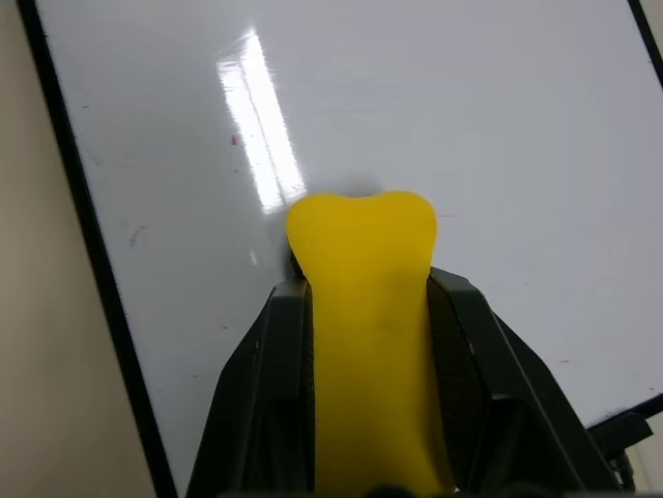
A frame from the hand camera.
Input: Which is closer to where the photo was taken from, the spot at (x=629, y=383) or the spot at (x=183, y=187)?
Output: spot at (x=183, y=187)
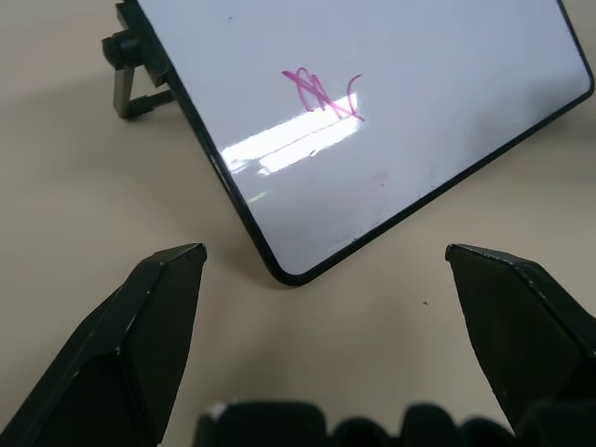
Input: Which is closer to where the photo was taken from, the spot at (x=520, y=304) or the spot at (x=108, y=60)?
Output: spot at (x=520, y=304)
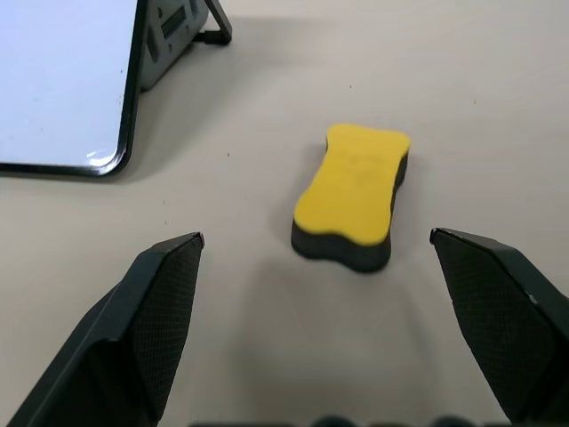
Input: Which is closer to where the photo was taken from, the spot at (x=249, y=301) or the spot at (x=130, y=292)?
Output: spot at (x=130, y=292)
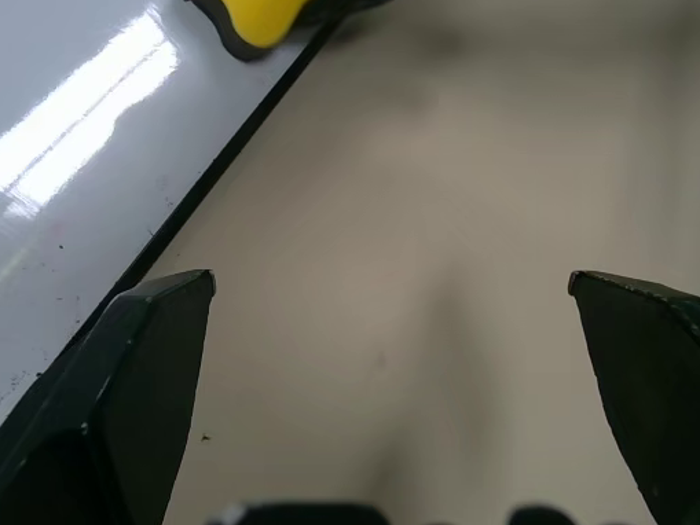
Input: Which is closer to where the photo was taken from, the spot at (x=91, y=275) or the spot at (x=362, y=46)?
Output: spot at (x=91, y=275)
